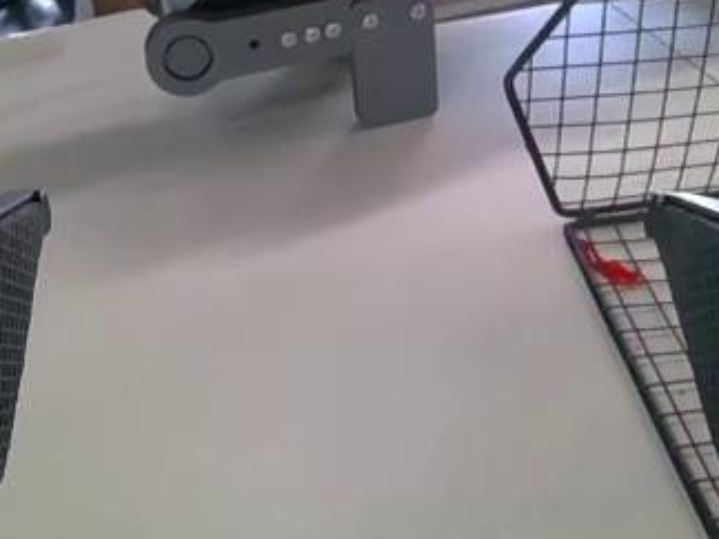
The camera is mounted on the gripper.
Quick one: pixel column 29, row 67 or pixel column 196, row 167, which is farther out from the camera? Seen from the camera, of pixel column 196, row 167 and pixel column 29, row 67 the further one is pixel column 29, row 67.
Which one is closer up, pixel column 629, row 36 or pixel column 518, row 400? Of the two, pixel column 629, row 36 and pixel column 518, row 400, the one nearest the camera is pixel column 518, row 400.
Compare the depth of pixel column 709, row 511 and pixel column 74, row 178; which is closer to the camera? Weighing pixel column 709, row 511 against pixel column 74, row 178 for camera distance, the nearer is pixel column 709, row 511.
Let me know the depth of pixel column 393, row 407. Pixel column 393, row 407 sits 29.2 centimetres from the camera.
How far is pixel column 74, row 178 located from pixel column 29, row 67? Going straight from pixel column 74, row 178 to pixel column 29, row 67 covers 17.5 centimetres.
